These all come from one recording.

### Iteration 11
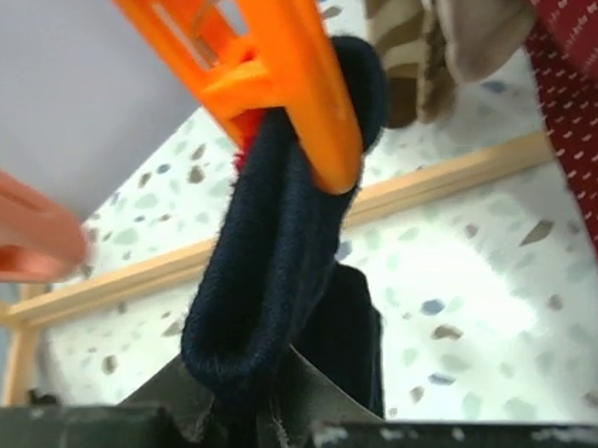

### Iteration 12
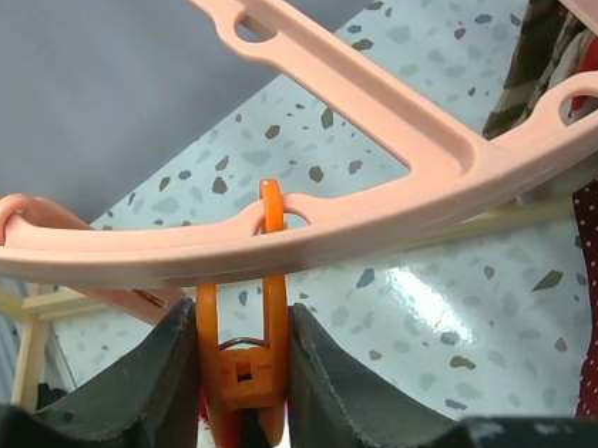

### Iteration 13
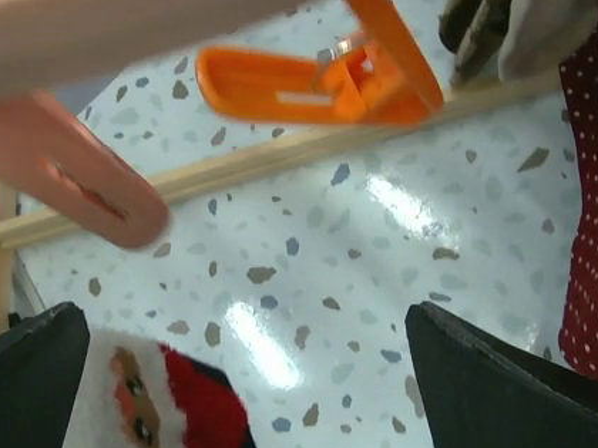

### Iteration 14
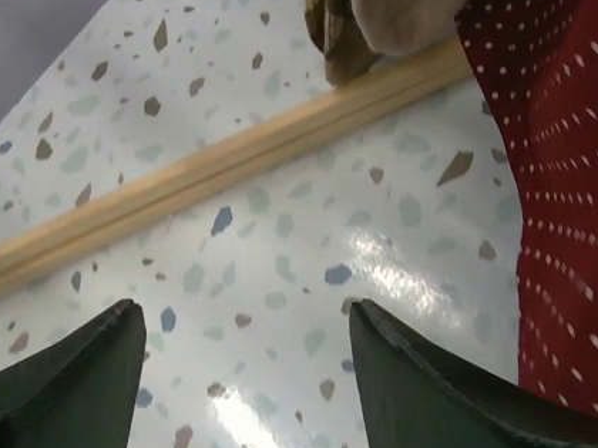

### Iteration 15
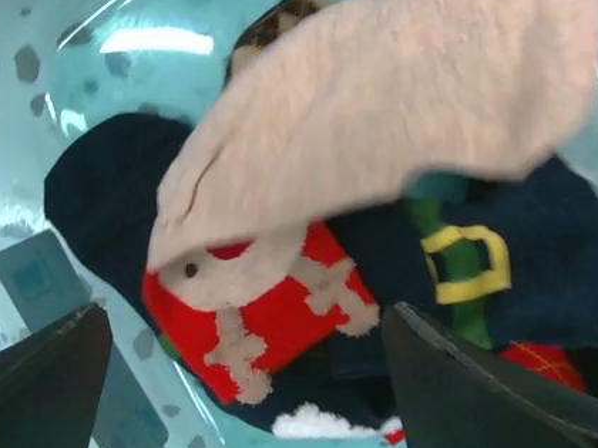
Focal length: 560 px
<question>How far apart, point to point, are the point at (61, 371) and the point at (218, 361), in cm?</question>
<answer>Approximately 12.1 cm.</answer>
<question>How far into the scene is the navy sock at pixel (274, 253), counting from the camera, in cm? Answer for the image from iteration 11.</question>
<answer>9.7 cm from the camera.</answer>
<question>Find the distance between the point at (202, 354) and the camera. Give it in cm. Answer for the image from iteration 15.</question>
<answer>Depth: 22.6 cm.</answer>
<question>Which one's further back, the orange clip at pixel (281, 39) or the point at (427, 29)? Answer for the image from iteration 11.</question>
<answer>The point at (427, 29), by depth.</answer>
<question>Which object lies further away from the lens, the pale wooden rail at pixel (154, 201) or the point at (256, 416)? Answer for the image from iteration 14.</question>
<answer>The pale wooden rail at pixel (154, 201).</answer>
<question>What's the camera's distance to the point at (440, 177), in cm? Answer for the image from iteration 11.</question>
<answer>43.3 cm, roughly.</answer>
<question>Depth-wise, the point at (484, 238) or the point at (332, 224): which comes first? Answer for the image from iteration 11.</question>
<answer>Pretty sure it's the point at (332, 224).</answer>
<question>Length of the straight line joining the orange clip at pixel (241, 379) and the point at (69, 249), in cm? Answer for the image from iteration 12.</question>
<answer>4.6 cm</answer>
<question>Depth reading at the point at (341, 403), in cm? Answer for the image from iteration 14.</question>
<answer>The point at (341, 403) sits about 30.2 cm away.</answer>
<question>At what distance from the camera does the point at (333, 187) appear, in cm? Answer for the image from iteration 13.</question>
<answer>Close to 48.5 cm.</answer>
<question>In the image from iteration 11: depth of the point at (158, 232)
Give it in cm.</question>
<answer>57.6 cm, roughly.</answer>
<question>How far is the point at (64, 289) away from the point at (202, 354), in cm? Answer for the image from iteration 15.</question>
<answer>The distance is about 8.1 cm.</answer>
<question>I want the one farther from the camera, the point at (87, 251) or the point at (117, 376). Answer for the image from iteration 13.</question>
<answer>the point at (87, 251)</answer>
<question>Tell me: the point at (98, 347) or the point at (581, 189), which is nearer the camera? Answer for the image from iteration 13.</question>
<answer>The point at (98, 347), by the look of it.</answer>
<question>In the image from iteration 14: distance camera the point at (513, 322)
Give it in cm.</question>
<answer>It's about 29.0 cm away.</answer>
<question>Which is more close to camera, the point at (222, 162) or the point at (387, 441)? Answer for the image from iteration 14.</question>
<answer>The point at (387, 441) is closest.</answer>
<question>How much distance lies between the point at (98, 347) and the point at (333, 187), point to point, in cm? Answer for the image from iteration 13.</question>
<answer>32.8 cm</answer>
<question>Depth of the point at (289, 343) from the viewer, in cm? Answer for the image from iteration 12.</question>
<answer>12.2 cm, roughly.</answer>
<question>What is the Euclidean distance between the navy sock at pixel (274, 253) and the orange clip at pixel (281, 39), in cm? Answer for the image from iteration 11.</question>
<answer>I get 3.5 cm.</answer>
